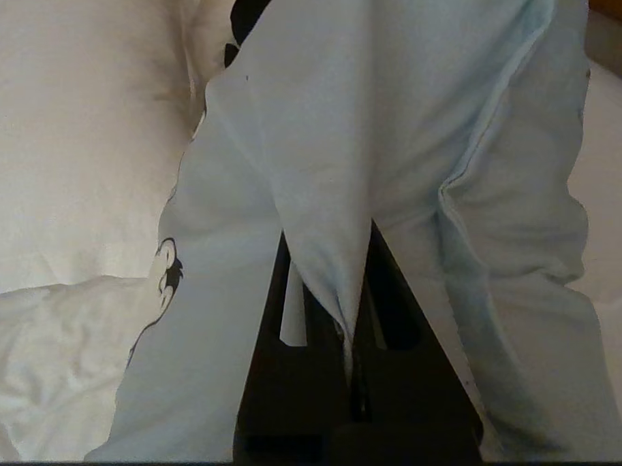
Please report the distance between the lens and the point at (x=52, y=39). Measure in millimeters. ~669 millimeters
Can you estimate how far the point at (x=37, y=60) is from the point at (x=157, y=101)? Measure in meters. ~0.189 meters
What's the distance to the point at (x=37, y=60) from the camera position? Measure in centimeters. ~63.6 centimeters
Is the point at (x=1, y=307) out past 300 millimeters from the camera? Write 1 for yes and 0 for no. 1
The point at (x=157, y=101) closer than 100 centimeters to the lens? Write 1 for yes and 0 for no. 1
